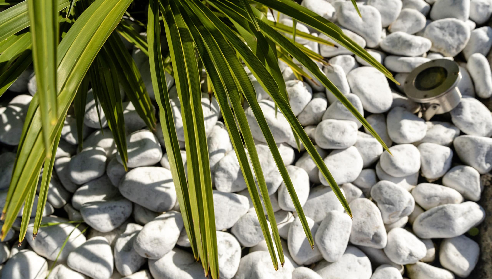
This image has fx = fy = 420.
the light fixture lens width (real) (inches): 2.1
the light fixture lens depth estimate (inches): 25.1
